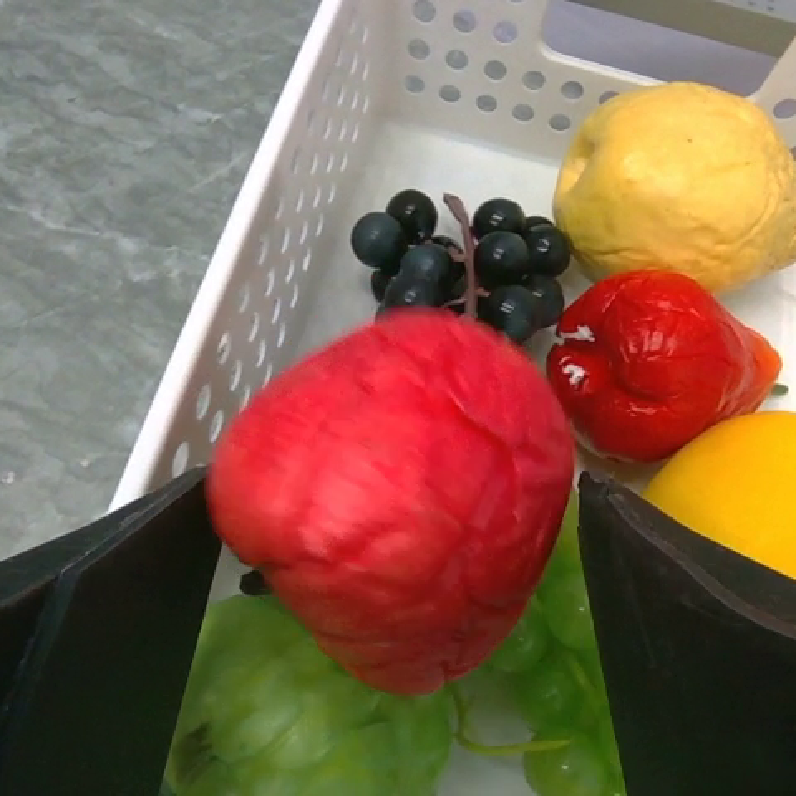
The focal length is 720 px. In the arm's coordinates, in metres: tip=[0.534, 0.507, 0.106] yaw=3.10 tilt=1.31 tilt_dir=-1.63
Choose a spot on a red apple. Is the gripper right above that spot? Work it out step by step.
Red apple: at (397, 481)
Where the gripper would land: (396, 484)
Error right in the picture ≈ -0.002 m
Error up in the picture ≈ -0.010 m
Picture right, in the arm's axes = (cos(yaw), sin(yaw)) = (cos(3.10), sin(3.10)) = (-0.999, 0.042)
Picture up, in the arm's axes = (-sin(yaw), cos(yaw)) = (-0.042, -0.999)
Move = error right · picture right + error up · picture up = -0.002 · (-0.999, 0.042) + (-0.010) · (-0.042, -0.999) = (0.002, 0.010) m
New position = tip + move = (0.534, 0.507) + (0.002, 0.010) = (0.536, 0.517) m
Length of the move = √(0.002² + 0.010²) = 0.010 m
Lined up (within 0.02 m)? 0.010 < 0.02, so yes
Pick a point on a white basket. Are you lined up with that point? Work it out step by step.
White basket: at (256, 282)
Where the gripper would land: (396, 484)
Error right in the picture ≈ -0.037 m
Error up in the picture ≈ 0.060 m
Picture right, in the arm's axes = (cos(yaw), sin(yaw)) = (cos(3.10), sin(3.10)) = (-0.999, 0.042)
Picture up, in the arm's axes = (-sin(yaw), cos(yaw)) = (-0.042, -0.999)
Move = error right · picture right + error up · picture up = -0.037 · (-0.999, 0.042) + 0.060 · (-0.042, -0.999) = (0.034, -0.061) m
New position = tip + move = (0.534, 0.507) + (0.034, -0.061) = (0.568, 0.446) m
Length of the move = √(0.034² + (-0.061)²) = 0.070 m
Lined up (within 0.02 m)? 0.070 ≥ 0.02, so no
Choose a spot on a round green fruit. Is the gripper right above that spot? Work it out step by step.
Round green fruit: at (272, 713)
Where the gripper would land: (396, 484)
Error right in the picture ≈ -0.022 m
Error up in the picture ≈ -0.044 m
Picture right, in the arm's axes = (cos(yaw), sin(yaw)) = (cos(3.10), sin(3.10)) = (-0.999, 0.042)
Picture up, in the arm's axes = (-sin(yaw), cos(yaw)) = (-0.042, -0.999)
Move = error right · picture right + error up · picture up = -0.022 · (-0.999, 0.042) + (-0.044) · (-0.042, -0.999) = (0.024, 0.043) m
New position = tip + move = (0.534, 0.507) + (0.024, 0.043) = (0.558, 0.550) m
Length of the move = √(0.024² + 0.043²) = 0.049 m
Lined up (within 0.02 m)? 0.049 ≥ 0.02, so no
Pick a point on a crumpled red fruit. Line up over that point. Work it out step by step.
Crumpled red fruit: at (662, 365)
Where the gripper would land: (396, 484)
Error right in the picture ≈ 0.077 m
Error up in the picture ≈ 0.048 m
Picture right, in the arm's axes = (cos(yaw), sin(yaw)) = (cos(3.10), sin(3.10)) = (-0.999, 0.042)
Picture up, in the arm's axes = (-sin(yaw), cos(yaw)) = (-0.042, -0.999)
Move = error right · picture right + error up · picture up = 0.077 · (-0.999, 0.042) + 0.048 · (-0.042, -0.999) = (-0.079, -0.045) m
New position = tip + move = (0.534, 0.507) + (-0.079, -0.045) = (0.455, 0.462) m
Length of the move = √((-0.079)² + (-0.045)²) = 0.091 m
Lined up before the move (within 0.02 m)? 0.091 ≥ 0.02, so no
